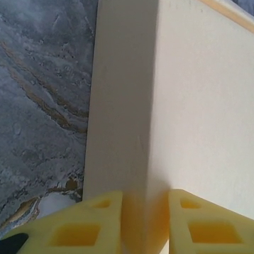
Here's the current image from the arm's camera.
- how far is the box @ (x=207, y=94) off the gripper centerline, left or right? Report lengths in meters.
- right by 0.025 meters
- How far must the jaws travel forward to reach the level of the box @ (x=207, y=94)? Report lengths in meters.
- about 0.030 meters
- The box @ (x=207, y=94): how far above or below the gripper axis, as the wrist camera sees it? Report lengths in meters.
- up by 0.028 meters
